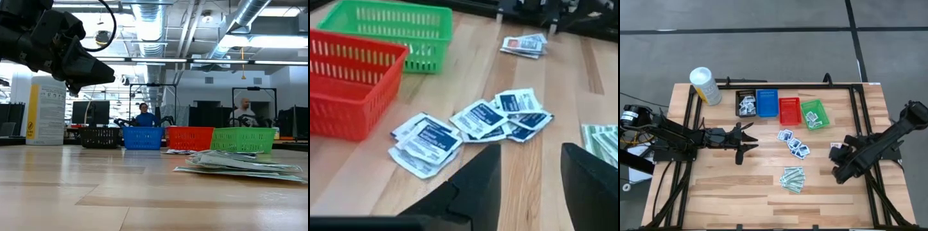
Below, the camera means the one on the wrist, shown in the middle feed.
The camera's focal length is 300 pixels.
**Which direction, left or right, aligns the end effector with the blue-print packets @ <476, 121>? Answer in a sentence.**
With respect to the fingers, the blue-print packets @ <476, 121> is located on the left.

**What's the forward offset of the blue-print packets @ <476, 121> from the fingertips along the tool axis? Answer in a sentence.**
The forward offset of the blue-print packets @ <476, 121> from the gripper's fingertips along the approach axis is 0.206 m.

